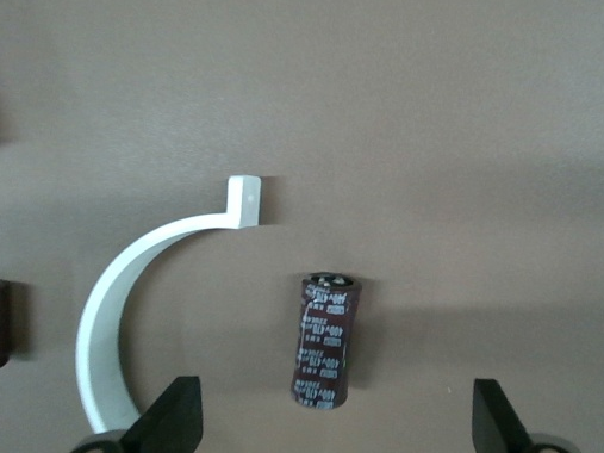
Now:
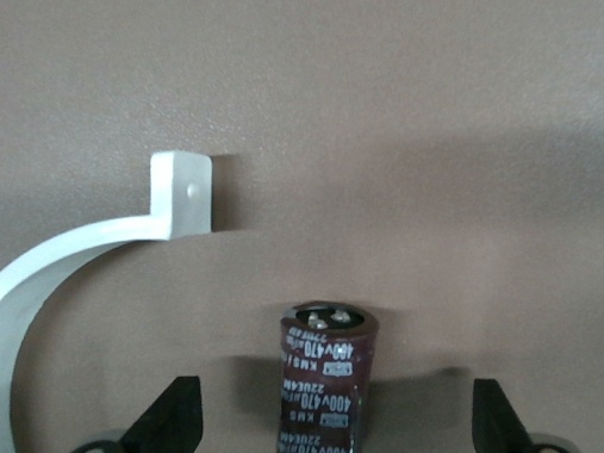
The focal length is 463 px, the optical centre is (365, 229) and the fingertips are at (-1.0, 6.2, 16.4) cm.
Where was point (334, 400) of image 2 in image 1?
[332, 329]
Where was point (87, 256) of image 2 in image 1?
[178, 238]
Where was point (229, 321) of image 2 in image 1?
[267, 282]
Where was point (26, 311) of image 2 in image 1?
[134, 274]
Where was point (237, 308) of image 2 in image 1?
[272, 274]
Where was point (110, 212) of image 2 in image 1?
[192, 210]
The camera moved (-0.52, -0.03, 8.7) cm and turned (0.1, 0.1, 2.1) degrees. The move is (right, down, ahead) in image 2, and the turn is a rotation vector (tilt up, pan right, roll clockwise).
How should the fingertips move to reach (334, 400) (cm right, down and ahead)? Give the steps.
Match in image 1: (332, 329)
Lens distortion: small
Without the rotation = (332, 329) rotated by (-0.1, -0.1, -2.1) degrees = (335, 331)
Disparity in y = 331 - 400 = -69 px
Pixels from centre = 331 - 229 = 102 px
Depth = (focal length × move down - pixels from centre × move ahead) / disparity = (463 × (-0.03) - 102 × 8.7) / (-69) = (-13.89 - 887.4) / (-69) = -901.29 / (-69) = 13.1 cm
Right of the camera = (x - centre x) × depth / focal length = (334 - 365) × 13.1 / 463 = -0.9 cm
Down from the camera = (y - centre y) × depth / focal length = (400 - 229) × 13.1 / 463 = 4.8 cm
Offset = (right, down, depth) - fingertips = (-0.9, 4.8, 13.1) - (-1.0, 6.2, 16.4) = (0.1, -1.4, -3.3) cm
Between the fingers? maybe
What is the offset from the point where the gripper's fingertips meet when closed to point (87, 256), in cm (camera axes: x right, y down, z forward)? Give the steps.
Match in image 1: (178, 238)
Lens distortion: small
Without the rotation = (178, 238) rotated by (-0.1, -0.1, -2.1) degrees = (178, 246)
Disparity in x = 178 - 87 = 91 px
Pixels from centre = 178 - 365 = -187 px
Depth = (focal length × move right - pixels from centre × move ahead) / disparity = (463 × (-0.52) - (-187) × 8.7) / 91 = (-240.76 - (-1626.9)) / 91 = 1386.14 / 91 = 15.2 cm
Right of the camera = (x - centre x) × depth / focal length = (87 - 365) × 15.2 / 463 = -9.1 cm
Down from the camera = (y - centre y) × depth / focal length = (256 - 229) × 15.2 / 463 = 0.9 cm
Offset = (right, down, depth) - fingertips = (-9.1, 0.9, 15.2) - (-1.0, 6.2, 16.4) = (-8.1, -5.3, -1.2) cm
Between the fingers? no
